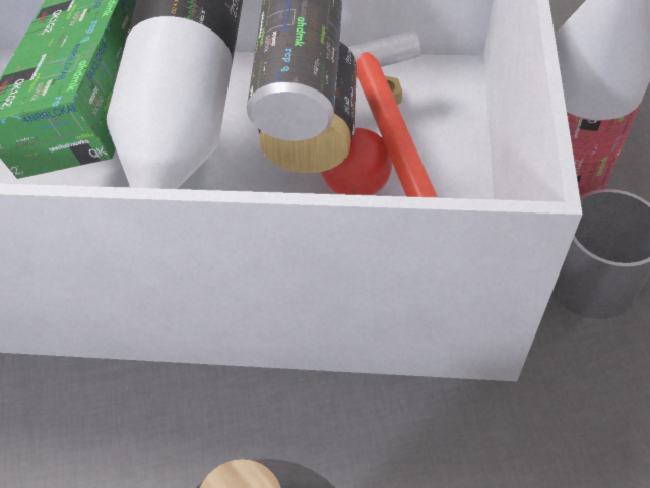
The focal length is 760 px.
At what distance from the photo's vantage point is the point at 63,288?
55.6 cm

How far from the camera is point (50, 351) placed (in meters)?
0.643

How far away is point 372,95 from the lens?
2.340 ft

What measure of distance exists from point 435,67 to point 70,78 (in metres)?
0.415

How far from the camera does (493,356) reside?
0.591m

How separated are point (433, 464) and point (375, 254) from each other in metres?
0.193

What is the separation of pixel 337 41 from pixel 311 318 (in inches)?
8.53

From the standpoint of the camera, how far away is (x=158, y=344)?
61.7cm

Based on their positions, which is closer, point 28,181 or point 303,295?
point 303,295

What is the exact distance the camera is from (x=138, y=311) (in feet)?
1.889

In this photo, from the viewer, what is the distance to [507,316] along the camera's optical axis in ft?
1.777

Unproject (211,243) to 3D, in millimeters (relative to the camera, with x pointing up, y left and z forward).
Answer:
(0, 74, 495)

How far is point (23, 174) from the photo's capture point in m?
0.614

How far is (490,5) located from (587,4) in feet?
0.852

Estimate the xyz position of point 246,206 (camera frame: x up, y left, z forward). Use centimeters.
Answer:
(2.2, 4.8, 46.1)

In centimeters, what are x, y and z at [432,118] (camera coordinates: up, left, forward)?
(13.0, -11.1, 79.4)

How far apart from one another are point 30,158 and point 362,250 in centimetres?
29.0

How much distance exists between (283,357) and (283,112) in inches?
7.77

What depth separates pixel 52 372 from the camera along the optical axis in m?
0.640
